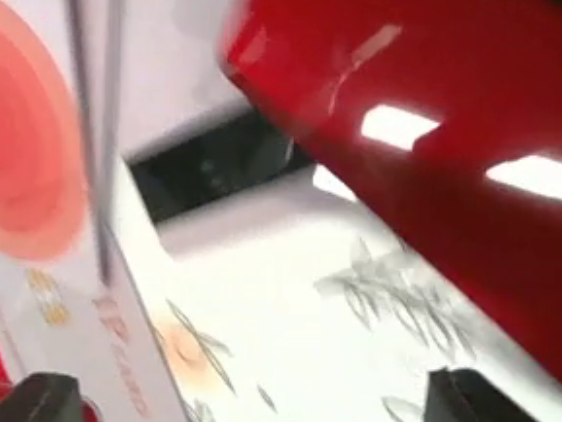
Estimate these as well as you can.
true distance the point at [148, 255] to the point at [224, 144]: 2.9 cm
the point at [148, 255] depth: 14.0 cm
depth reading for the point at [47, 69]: 13.6 cm
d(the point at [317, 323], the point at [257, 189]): 2.1 cm
